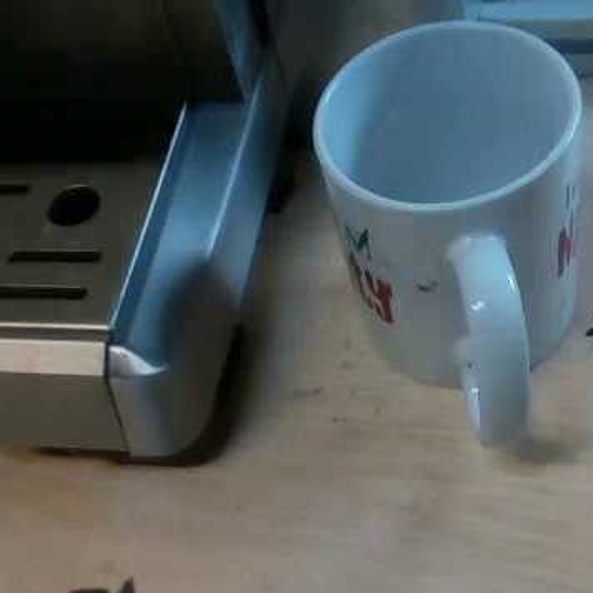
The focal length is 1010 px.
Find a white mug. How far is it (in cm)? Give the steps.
Position in the image: (447, 132)
Opposite edges: (340, 234), (575, 234)
Size in the image = 575 - 340 = 235 px
Physical size ≈ 7.7 cm
Distance = focal length × physical size / size in the image = 1010 × 7.7 / 235 = 33.1 cm
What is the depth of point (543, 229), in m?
0.32
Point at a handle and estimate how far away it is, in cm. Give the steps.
Position in the image: (490, 357)
Opposite edges: (483, 236), (497, 445)
Size in the image = √((497 - 483)² + (445 - 236)²) = 209 px
Physical size ≈ 6.6 cm
Distance = focal length × physical size / size in the image = 1010 × 6.6 / 209 = 31.9 cm
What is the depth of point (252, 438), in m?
0.38
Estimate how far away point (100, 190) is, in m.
0.37
